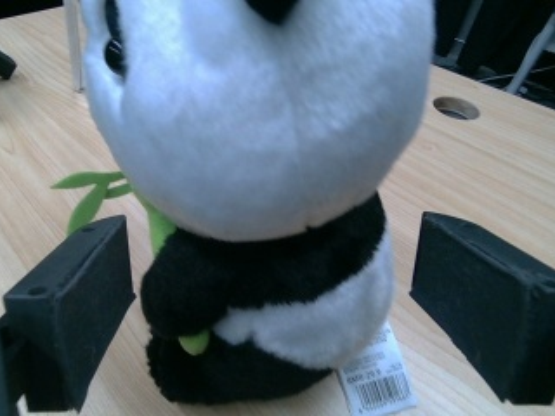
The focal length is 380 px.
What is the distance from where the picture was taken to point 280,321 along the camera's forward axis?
0.138m

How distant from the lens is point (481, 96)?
1.515ft

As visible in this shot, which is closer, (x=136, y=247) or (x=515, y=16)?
(x=136, y=247)

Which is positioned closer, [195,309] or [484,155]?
[195,309]

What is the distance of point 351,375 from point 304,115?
0.166 m

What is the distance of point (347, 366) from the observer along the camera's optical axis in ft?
0.687

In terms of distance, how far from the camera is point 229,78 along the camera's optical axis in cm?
8.7

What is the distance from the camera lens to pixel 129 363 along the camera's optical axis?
0.651 ft

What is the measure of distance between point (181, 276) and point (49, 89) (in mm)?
371

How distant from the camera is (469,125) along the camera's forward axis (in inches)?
16.17

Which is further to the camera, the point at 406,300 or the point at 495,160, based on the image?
the point at 495,160

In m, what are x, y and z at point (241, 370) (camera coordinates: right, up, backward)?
(-0.015, -0.066, -0.153)

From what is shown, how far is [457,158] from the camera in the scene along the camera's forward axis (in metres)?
0.367

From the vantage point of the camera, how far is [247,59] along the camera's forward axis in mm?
86

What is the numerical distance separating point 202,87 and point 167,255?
0.063 metres

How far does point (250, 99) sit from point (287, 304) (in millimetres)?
77

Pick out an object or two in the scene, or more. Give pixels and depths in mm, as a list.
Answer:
- barcode tag (377, 377): 206 mm

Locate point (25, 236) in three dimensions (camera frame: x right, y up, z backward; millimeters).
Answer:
(-178, -20, -248)
